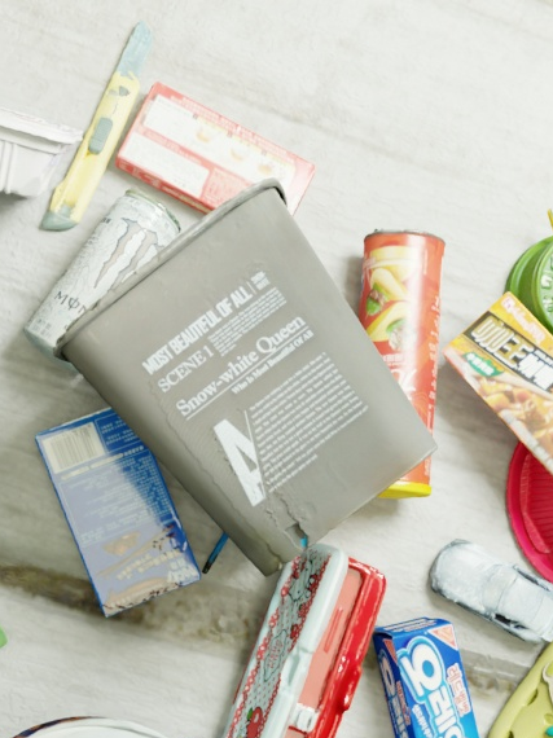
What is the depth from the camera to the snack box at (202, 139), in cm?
99.1
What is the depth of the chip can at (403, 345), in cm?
98.1
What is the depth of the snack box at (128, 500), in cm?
95.9
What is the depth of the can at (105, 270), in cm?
95.3
